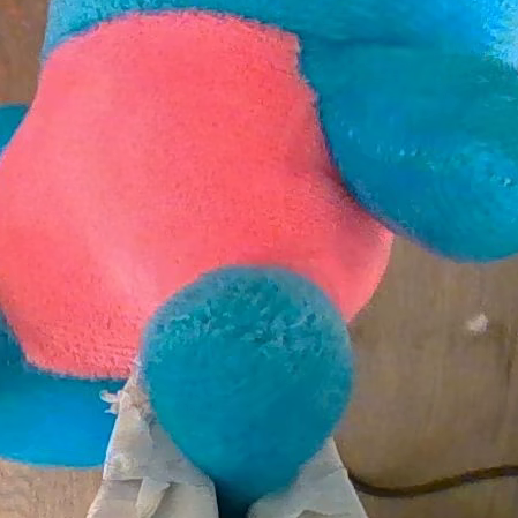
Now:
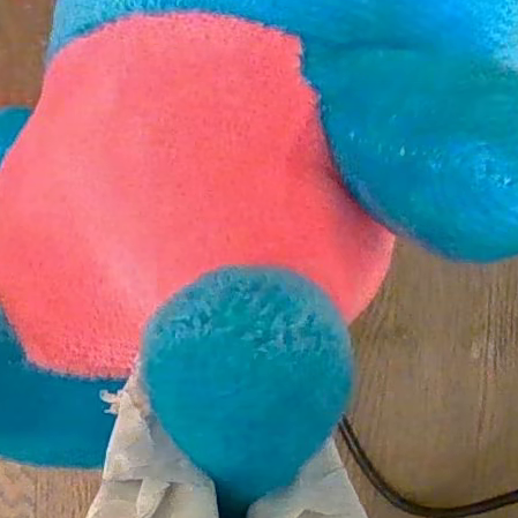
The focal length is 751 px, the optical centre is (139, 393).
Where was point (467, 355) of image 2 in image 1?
[419, 355]
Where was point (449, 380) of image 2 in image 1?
[402, 376]
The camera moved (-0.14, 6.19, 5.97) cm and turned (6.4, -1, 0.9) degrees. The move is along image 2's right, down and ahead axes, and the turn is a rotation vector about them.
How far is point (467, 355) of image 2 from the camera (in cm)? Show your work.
In image 1: (419, 355)
Lens distortion: small
Without the rotation = (419, 355) rotated by (-6.4, 1, -0.9) degrees = (434, 434)
Disparity in y = 434 - 355 = 79 px
Pixels from centre = 434 - 393 = 41 px
Depth = (focal length * move down - pixels from centre * move ahead) / disparity = (751 * 6.19 - 41 * 5.97) / 79 = (4648.69 - 244.77) / 79 = 4403.92 / 79 = 55.7 cm
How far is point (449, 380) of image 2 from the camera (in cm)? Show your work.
In image 1: (402, 376)
Lens distortion: small
Without the rotation = (402, 376) rotated by (-6.4, 1, -0.9) degrees = (418, 456)
Disparity in y = 456 - 380 = 76 px
Pixels from centre = 456 - 393 = 63 px
Depth = (focal length * move down - pixels from centre * move ahead) / disparity = (751 * 6.19 - 63 * 5.97) / 76 = (4648.69 - 376.11) / 76 = 4272.58 / 76 = 56.2 cm
